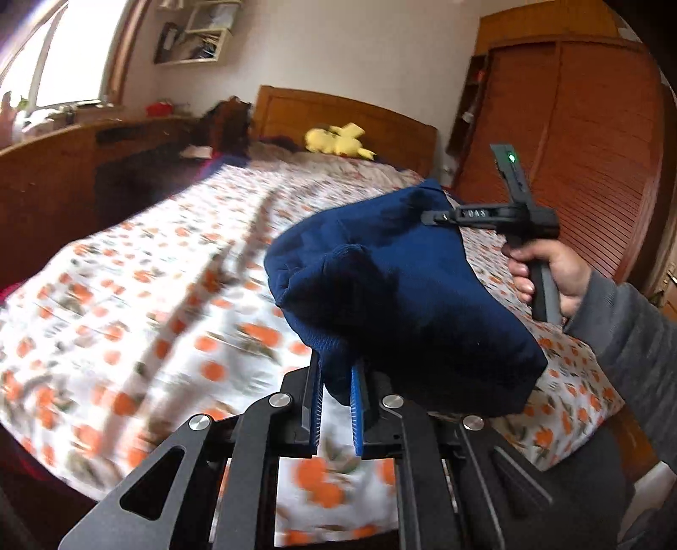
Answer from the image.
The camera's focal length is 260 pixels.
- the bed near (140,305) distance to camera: 0.248 metres
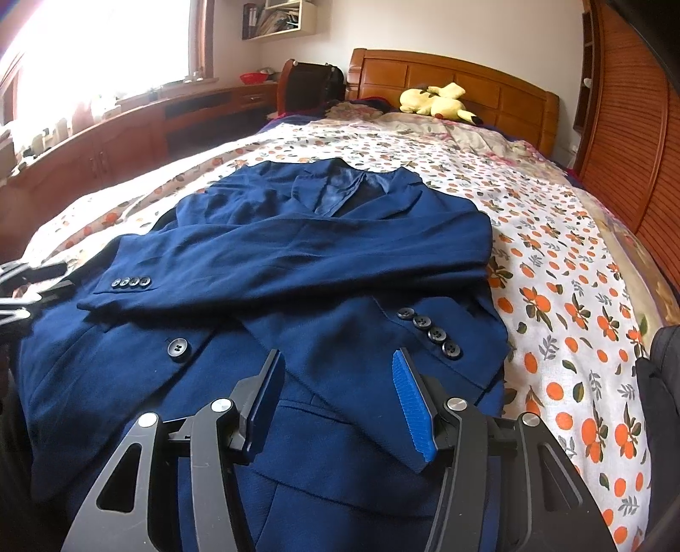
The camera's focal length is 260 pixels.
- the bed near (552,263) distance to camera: 0.307 metres
